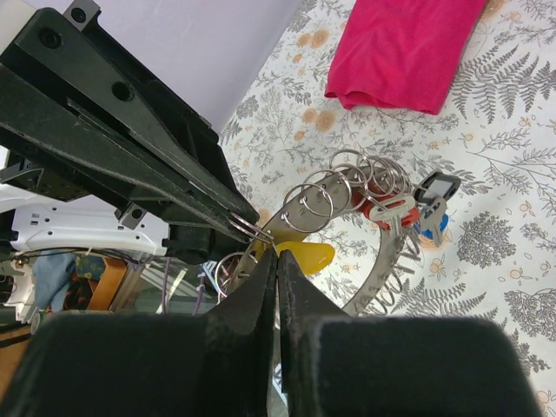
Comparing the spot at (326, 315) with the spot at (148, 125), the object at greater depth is the spot at (148, 125).
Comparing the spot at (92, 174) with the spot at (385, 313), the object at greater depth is the spot at (385, 313).
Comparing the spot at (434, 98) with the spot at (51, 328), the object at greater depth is the spot at (434, 98).
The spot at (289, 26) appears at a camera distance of 70.0 centimetres.
